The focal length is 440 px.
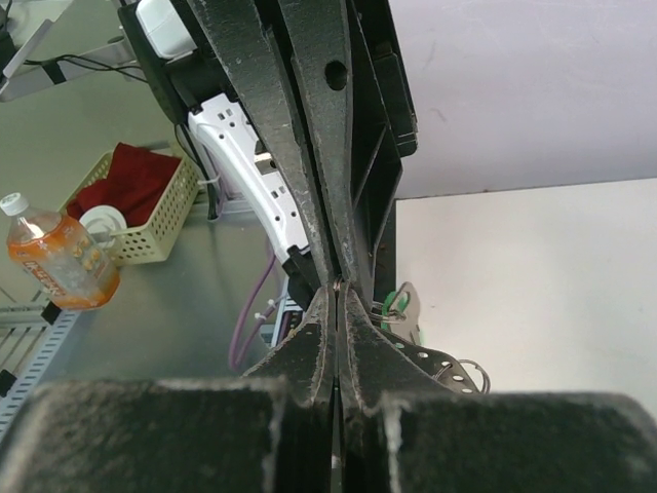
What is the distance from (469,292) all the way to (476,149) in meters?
0.278

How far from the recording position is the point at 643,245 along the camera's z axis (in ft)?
1.914

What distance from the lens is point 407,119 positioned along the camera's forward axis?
0.187 metres

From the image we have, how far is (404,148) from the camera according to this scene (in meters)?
0.197

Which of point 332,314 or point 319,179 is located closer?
point 332,314

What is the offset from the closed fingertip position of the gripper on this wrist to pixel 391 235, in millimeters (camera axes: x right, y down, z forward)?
(97, -34, 548)

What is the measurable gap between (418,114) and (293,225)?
1.390ft

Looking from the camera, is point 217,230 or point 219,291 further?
point 217,230

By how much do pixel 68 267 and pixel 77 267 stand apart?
0.012 meters

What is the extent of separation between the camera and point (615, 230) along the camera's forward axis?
24.12 inches

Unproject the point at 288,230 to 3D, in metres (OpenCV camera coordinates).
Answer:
(-0.033, -0.014, 0.379)

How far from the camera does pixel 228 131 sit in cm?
38.7

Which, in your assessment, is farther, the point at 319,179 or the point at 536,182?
the point at 536,182

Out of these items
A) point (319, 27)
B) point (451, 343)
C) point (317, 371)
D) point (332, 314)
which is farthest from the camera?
point (451, 343)

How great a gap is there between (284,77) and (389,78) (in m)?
0.046

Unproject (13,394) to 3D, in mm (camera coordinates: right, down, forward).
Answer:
(-433, 204, 616)

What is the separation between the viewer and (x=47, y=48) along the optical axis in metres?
0.645

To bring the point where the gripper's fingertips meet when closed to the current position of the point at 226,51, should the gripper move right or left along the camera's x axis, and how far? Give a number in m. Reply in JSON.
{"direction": "left", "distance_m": 0.037}

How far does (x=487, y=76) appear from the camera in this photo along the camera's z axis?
0.654 metres

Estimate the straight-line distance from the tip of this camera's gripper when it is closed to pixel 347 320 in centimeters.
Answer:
4.0

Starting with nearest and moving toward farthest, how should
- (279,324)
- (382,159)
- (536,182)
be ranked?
(382,159)
(279,324)
(536,182)

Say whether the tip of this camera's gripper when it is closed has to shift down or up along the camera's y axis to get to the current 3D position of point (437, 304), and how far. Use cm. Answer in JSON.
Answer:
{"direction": "down", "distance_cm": 6.0}

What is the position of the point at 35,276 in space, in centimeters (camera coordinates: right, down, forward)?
(-42.9, 4.4, 65.6)

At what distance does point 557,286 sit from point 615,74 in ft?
1.090

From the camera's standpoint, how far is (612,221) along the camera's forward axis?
0.626 meters

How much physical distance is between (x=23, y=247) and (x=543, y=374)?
2.249ft

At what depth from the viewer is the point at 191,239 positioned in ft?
2.591
